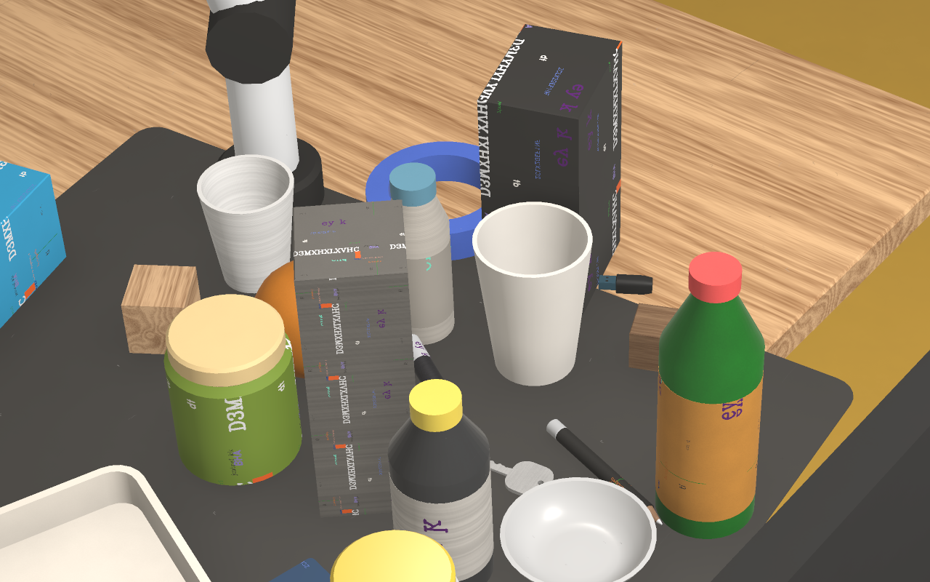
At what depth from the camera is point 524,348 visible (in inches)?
57.38

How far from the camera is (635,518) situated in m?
1.367

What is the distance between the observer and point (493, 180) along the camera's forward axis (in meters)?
1.477

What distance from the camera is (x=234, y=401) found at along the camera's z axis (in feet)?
4.490

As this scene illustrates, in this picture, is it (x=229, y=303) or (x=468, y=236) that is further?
(x=468, y=236)

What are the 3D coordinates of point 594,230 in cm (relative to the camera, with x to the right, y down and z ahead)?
(8.7, -4.1, 151.7)

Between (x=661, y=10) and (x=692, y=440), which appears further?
(x=661, y=10)

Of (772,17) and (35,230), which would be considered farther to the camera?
(772,17)

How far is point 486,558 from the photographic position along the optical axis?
134.0 centimetres

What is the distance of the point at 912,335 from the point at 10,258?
3.983 feet

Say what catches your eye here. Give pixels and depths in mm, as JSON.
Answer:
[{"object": "block", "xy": [156, 304], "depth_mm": 1495}, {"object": "cup", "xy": [248, 217], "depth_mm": 1510}]

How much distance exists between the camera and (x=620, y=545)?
1.366m

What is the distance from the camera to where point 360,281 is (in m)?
1.277

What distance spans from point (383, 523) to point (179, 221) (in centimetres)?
34.3

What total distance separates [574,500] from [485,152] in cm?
23.9

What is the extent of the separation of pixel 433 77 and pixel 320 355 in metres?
0.494

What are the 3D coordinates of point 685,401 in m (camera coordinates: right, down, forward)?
(0.128, 0.064, 1.306)

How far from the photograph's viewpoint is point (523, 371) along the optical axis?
147.4cm
